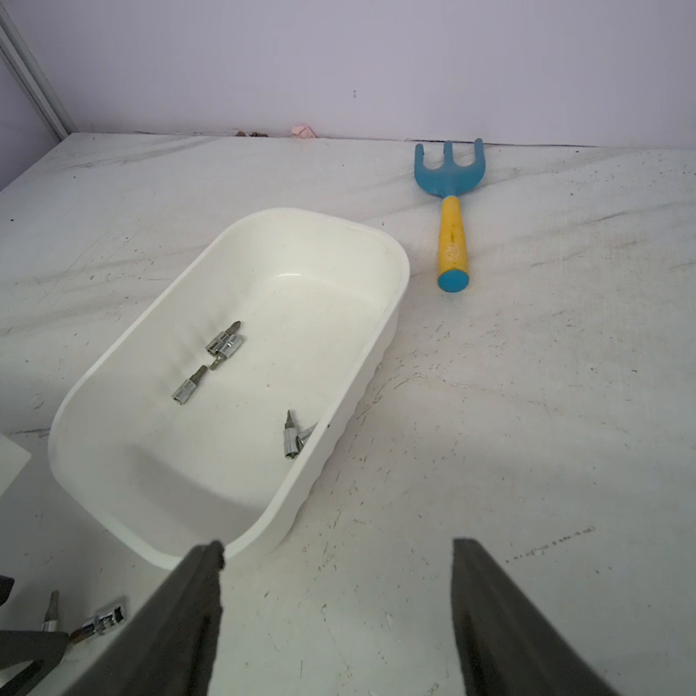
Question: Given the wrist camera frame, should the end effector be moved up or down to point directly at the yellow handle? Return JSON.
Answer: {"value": "up"}

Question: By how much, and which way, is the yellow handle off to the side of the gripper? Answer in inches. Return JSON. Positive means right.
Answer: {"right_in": 4.1}

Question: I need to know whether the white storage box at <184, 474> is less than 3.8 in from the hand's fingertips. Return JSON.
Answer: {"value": false}

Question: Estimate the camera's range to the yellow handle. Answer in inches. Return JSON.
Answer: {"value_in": 13.5}

